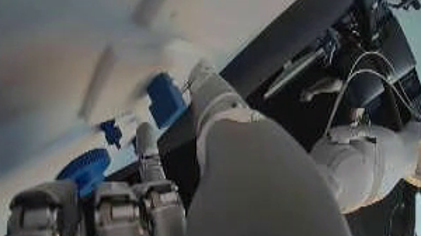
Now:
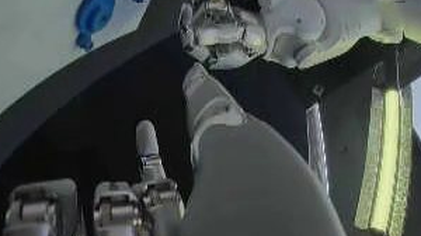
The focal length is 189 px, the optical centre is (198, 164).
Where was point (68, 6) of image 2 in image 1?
[41, 178]
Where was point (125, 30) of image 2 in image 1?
[127, 163]
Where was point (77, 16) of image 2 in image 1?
[58, 180]
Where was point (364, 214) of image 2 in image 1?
out of view
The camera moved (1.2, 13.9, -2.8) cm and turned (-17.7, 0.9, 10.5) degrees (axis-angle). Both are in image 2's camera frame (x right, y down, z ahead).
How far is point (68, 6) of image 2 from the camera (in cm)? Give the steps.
Match in image 1: (41, 178)
Lens distortion: too large to triangulate
Depth ~ 15.7 cm
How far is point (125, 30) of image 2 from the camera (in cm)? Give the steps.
Match in image 1: (127, 163)
Lens distortion: too large to triangulate
Depth ~ 32.2 cm
